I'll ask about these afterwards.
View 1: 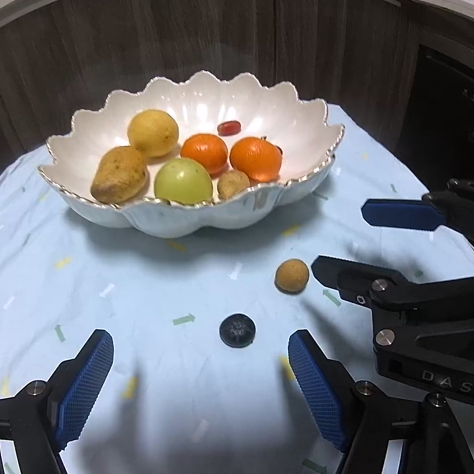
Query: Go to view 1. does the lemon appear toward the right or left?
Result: left
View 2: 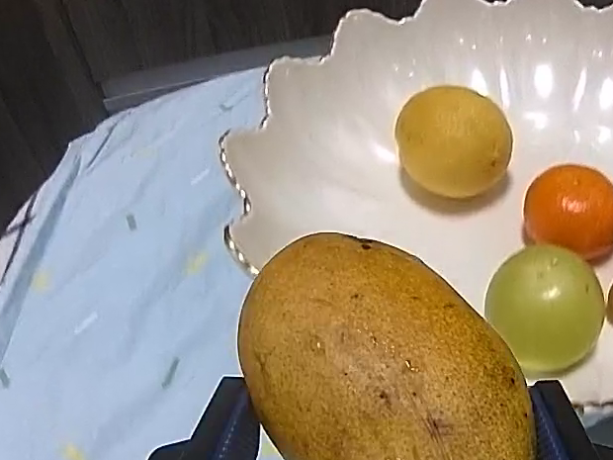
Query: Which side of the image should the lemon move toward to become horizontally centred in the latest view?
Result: left
